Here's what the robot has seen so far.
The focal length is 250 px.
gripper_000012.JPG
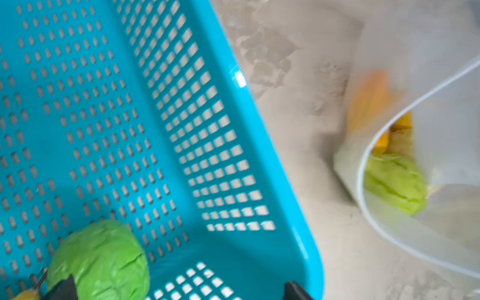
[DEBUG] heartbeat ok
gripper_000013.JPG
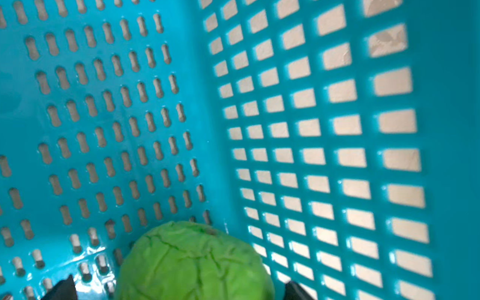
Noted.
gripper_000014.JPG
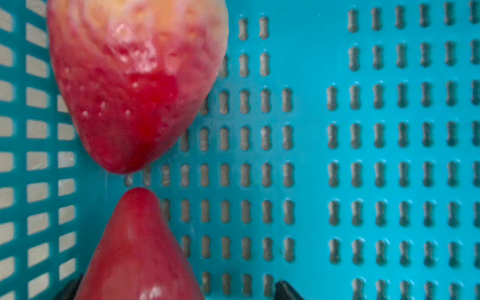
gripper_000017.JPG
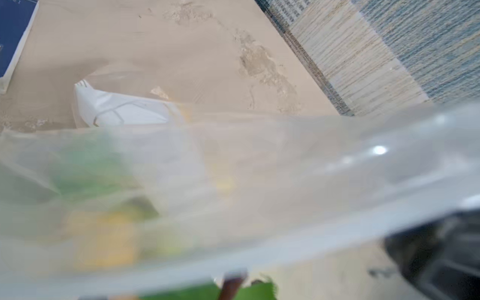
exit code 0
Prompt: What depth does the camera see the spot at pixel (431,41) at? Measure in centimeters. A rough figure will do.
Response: 48 centimetres

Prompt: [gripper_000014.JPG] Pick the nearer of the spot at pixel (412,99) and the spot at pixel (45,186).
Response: The spot at pixel (45,186)

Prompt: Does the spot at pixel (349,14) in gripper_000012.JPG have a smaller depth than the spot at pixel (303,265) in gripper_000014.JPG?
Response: No

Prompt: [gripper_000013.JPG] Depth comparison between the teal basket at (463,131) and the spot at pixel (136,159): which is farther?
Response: The spot at pixel (136,159)

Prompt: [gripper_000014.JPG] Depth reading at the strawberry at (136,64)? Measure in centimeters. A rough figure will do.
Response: 7 centimetres

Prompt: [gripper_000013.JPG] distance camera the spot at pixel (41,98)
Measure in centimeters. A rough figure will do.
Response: 10 centimetres

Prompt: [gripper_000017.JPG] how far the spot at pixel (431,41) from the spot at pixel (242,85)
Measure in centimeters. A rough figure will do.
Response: 30 centimetres

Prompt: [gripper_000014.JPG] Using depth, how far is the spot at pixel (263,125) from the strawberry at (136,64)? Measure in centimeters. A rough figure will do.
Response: 6 centimetres

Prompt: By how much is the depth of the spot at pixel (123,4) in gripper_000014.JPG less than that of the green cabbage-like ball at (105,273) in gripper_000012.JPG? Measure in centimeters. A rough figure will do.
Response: 8 centimetres

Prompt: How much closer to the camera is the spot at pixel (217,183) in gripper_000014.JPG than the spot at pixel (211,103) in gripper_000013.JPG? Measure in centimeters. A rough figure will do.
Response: 3 centimetres

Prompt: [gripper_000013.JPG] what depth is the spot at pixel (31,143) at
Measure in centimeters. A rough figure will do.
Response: 10 centimetres

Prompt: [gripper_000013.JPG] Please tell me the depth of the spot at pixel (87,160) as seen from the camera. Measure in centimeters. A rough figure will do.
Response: 11 centimetres

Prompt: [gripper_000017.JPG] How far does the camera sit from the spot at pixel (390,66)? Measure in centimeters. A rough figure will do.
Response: 53 centimetres

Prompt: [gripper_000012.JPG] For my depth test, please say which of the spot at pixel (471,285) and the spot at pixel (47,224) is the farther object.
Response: The spot at pixel (471,285)

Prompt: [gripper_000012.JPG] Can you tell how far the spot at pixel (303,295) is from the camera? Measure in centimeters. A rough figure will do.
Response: 9 centimetres

